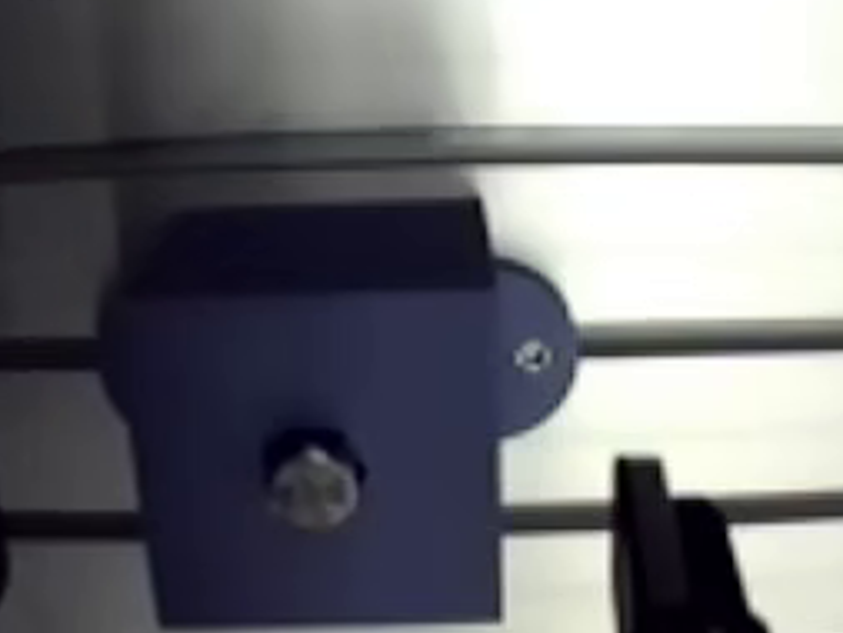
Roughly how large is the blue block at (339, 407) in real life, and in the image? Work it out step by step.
True size: about 9.4 cm
Edges: (332, 205), (348, 624)
Size in the image = sqrt((348 - 332)^2 + (624 - 205)^2) = 419 px
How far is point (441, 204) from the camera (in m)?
0.300
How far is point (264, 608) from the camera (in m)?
0.261
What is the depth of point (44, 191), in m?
0.298
